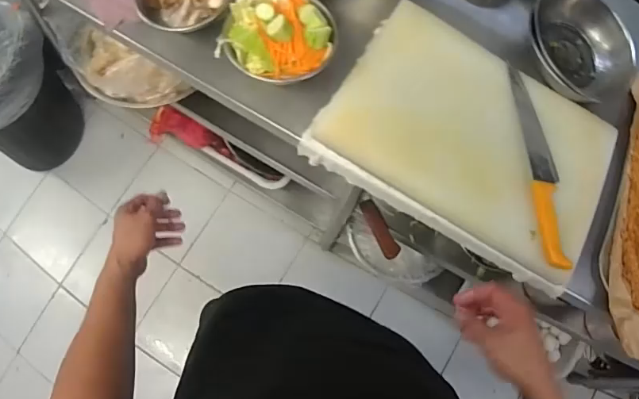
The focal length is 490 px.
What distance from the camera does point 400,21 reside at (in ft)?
2.404

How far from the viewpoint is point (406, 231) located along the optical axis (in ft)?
3.401

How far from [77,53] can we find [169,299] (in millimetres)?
818

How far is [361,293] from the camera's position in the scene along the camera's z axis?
145.5cm

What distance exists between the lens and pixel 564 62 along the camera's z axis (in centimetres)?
75.9

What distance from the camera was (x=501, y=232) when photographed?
69.4 cm

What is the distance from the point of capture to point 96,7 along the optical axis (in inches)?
29.61

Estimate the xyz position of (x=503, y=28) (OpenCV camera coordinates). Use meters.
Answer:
(0.346, -0.306, 0.815)

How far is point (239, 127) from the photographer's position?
1.051 m

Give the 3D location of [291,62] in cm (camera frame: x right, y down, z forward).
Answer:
(-4.0, -19.9, 68.7)

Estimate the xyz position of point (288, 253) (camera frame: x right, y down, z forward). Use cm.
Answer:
(-9.7, 17.1, 154.4)

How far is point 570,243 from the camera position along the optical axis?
65.5cm

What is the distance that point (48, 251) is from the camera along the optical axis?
1416mm
